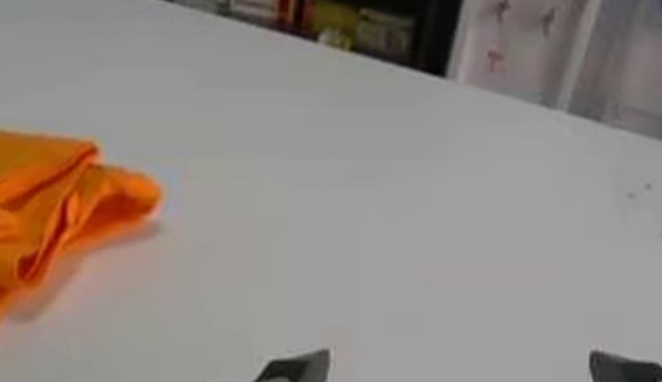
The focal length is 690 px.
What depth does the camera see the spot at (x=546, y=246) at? The z-distance from the camera to the spot at (x=546, y=246) is 42.0 cm.
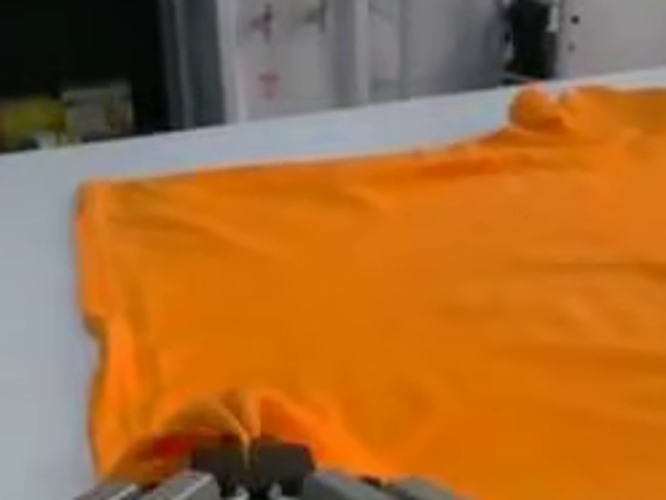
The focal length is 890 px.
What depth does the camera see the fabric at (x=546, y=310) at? The z-distance from the camera to the fabric at (x=546, y=310) is 44.2 cm.
